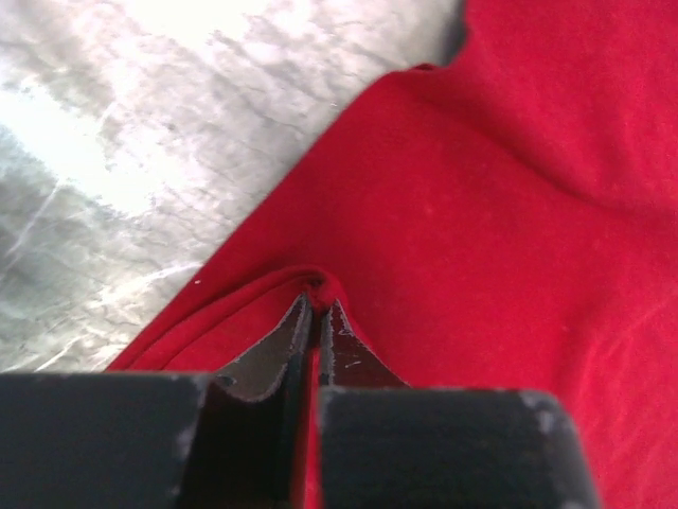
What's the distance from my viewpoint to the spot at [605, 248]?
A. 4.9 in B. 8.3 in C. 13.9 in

B. 8.3 in

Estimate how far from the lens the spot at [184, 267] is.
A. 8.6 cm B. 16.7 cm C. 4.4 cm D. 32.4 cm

B. 16.7 cm

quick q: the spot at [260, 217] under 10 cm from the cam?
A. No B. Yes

A. No

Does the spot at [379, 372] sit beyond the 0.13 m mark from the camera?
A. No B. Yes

A. No

